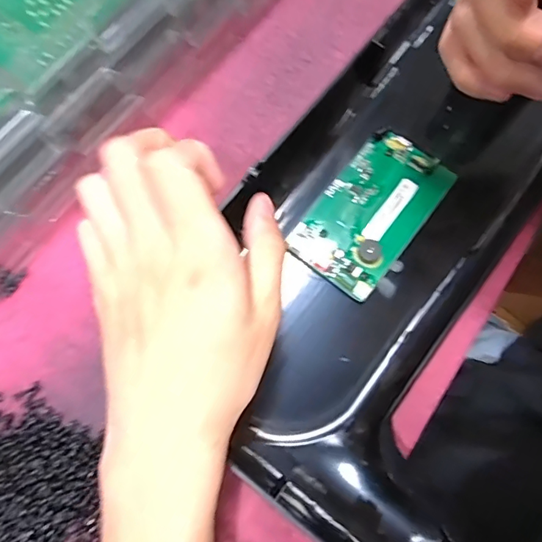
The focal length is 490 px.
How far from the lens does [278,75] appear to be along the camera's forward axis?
0.346 m

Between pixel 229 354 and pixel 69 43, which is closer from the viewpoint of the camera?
pixel 229 354

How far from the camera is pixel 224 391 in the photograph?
204 millimetres

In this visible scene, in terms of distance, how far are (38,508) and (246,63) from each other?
1.000 feet

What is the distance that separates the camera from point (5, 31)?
27.2cm

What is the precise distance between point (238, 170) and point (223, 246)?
137 millimetres

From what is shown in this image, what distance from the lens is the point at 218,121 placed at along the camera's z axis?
1.087 feet

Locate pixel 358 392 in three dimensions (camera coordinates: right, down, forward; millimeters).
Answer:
(51, 71, 285)

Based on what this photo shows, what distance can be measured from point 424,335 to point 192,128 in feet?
0.658

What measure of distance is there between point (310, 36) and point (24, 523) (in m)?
0.356

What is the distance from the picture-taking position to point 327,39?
14.04 inches

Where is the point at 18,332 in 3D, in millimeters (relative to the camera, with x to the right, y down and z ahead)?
(-151, 37, 292)

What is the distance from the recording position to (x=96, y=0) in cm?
27.9

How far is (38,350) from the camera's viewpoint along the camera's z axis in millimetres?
289

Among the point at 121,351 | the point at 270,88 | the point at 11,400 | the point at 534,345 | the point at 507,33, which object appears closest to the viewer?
the point at 507,33

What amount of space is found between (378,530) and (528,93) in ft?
0.731

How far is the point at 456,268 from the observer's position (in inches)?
11.93

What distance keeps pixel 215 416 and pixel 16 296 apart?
0.170 meters

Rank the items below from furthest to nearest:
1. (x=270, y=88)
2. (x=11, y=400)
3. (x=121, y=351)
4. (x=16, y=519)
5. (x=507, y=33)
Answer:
(x=270, y=88) → (x=11, y=400) → (x=16, y=519) → (x=121, y=351) → (x=507, y=33)

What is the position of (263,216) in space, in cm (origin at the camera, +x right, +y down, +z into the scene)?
(-0.3, -2.5, 22.8)

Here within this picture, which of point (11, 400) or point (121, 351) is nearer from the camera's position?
point (121, 351)

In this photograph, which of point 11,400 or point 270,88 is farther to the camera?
point 270,88

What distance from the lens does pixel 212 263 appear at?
0.648 ft
